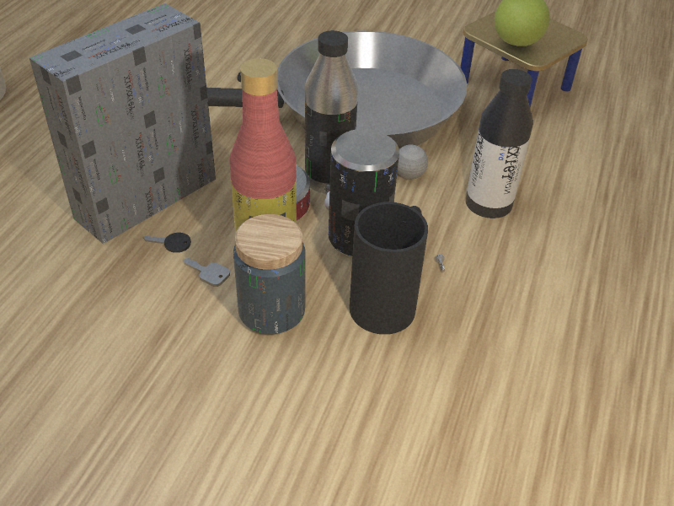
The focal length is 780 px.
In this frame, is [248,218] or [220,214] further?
[220,214]

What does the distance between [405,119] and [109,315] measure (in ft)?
1.482

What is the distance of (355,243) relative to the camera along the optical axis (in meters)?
0.692

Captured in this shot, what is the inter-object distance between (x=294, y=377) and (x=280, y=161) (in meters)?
0.194

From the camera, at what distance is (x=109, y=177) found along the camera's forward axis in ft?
2.550

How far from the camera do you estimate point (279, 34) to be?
114.0 centimetres

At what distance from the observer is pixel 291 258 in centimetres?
67.7

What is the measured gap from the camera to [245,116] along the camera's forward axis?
0.664 metres

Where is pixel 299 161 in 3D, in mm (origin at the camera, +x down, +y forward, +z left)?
(-109, 929, 45)

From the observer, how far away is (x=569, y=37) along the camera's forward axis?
1.004 metres

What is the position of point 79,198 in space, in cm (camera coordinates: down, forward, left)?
(-5.6, 79.8, 26.3)

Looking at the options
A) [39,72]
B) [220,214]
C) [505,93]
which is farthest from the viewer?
[220,214]

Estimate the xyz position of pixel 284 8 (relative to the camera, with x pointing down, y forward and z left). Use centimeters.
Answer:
(-37.4, 119.7, 8.1)

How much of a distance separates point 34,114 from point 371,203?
0.485 m

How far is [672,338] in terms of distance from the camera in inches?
29.54

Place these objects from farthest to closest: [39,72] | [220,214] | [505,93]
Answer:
[220,214]
[505,93]
[39,72]

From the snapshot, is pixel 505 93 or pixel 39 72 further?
pixel 505 93

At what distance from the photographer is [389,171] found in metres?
0.742

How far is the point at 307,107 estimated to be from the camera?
2.710 feet

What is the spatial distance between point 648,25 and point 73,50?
2.879 ft

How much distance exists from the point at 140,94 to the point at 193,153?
111 mm

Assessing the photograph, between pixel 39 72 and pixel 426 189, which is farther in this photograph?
pixel 426 189

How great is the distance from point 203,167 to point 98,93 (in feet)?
0.591
